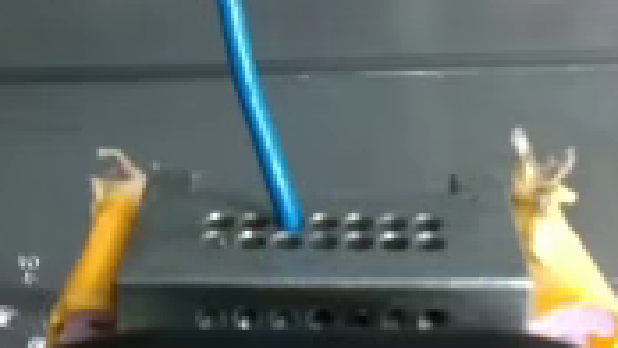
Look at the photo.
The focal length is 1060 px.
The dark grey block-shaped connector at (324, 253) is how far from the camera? The depth is 11.4 cm.
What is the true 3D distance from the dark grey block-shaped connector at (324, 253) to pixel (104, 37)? Roughly 17.6 cm in a straight line.
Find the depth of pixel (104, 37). 27.5 cm or so.
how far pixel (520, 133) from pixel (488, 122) Close to 0.8 cm.
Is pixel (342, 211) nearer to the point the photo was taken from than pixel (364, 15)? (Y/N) Y
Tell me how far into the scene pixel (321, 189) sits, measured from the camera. That's 26.5 cm.
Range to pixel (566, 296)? I'd estimate 11.7 cm.
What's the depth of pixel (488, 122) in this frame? It's roughly 24.6 cm from the lens.
